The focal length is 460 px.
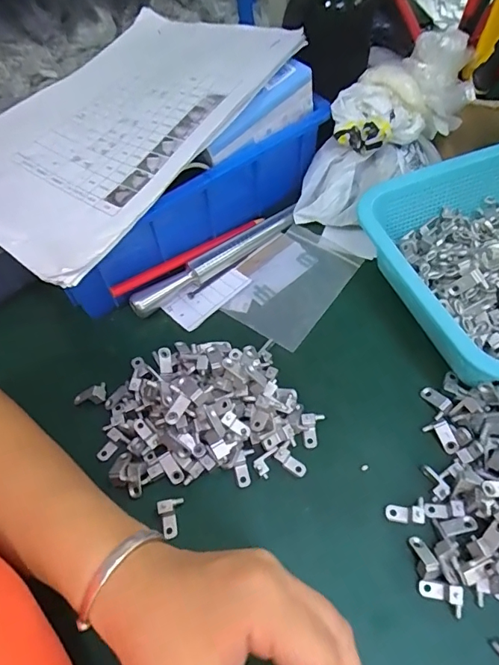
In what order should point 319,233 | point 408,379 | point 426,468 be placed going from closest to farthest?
1. point 426,468
2. point 408,379
3. point 319,233

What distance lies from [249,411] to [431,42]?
0.327 meters

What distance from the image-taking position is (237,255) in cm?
42.9

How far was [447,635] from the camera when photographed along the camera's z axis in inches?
10.60

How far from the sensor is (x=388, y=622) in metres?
0.277

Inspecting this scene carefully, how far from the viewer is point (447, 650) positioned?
0.266 meters

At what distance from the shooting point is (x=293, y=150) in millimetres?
424

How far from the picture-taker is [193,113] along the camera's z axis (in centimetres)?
37.8

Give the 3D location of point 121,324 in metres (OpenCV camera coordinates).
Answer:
(-0.115, -0.007, 0.413)

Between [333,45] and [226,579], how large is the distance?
0.416 metres

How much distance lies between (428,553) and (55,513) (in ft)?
0.723

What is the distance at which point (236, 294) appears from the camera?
41.2 cm

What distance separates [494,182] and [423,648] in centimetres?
36.2

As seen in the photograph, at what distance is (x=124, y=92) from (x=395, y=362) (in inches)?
13.85

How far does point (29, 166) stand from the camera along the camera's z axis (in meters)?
0.399

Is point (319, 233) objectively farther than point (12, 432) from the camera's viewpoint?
Yes

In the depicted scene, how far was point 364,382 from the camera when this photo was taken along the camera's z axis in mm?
360

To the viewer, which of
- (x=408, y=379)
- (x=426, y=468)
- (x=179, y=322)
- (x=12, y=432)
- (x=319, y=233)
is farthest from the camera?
(x=319, y=233)

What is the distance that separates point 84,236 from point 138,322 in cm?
9.9

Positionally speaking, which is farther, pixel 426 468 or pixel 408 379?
pixel 408 379

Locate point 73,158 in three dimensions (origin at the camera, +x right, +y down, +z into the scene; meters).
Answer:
(-0.151, -0.150, 0.395)

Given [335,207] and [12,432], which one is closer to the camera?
[12,432]

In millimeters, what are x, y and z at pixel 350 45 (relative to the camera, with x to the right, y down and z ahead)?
(89, -252, 405)
